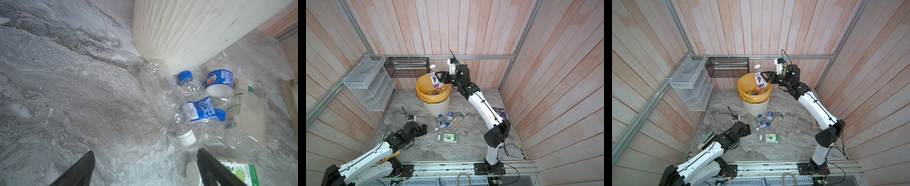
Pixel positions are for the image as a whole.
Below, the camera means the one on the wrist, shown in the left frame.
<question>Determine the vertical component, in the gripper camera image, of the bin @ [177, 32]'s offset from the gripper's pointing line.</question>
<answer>Up 9.9cm</answer>
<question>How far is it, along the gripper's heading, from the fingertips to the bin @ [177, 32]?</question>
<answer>12.9cm</answer>
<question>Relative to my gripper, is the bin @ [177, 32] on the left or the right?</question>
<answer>Right</answer>
